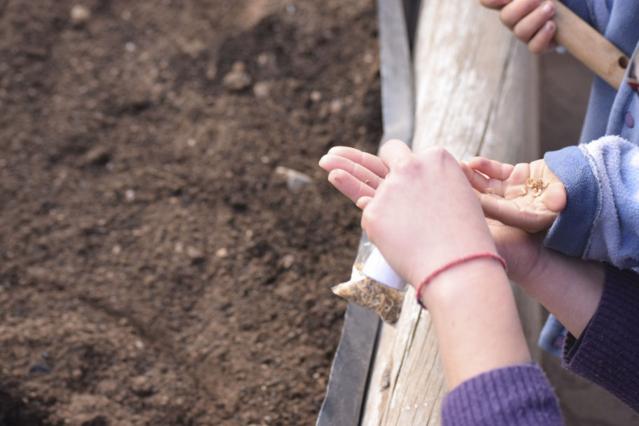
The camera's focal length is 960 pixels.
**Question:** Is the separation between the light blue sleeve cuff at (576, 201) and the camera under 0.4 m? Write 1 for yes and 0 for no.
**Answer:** 0

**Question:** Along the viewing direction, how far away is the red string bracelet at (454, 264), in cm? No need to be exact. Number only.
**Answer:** 65

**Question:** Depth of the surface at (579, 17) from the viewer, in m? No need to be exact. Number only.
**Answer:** 0.94

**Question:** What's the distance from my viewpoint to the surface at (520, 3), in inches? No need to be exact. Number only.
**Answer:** 37

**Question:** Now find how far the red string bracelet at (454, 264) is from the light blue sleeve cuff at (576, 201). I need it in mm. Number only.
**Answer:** 138

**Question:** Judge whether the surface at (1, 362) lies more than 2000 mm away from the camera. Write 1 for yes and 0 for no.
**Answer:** 0

